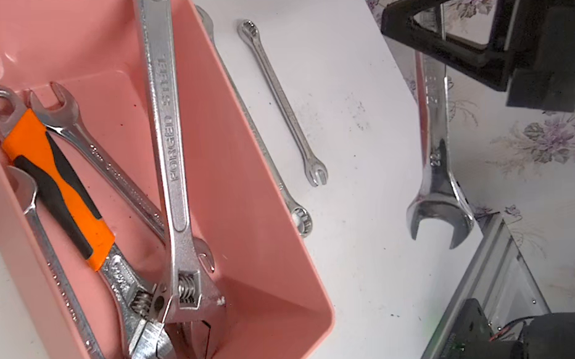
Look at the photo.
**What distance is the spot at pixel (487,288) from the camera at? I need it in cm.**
65.2 centimeters.

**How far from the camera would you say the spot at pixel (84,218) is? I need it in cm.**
24.1 centimeters.

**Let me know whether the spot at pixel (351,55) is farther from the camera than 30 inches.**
No.

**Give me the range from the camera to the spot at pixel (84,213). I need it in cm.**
24.2 centimeters.

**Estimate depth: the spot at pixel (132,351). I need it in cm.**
24.0 centimeters.

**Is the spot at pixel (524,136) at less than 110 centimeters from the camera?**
Yes.

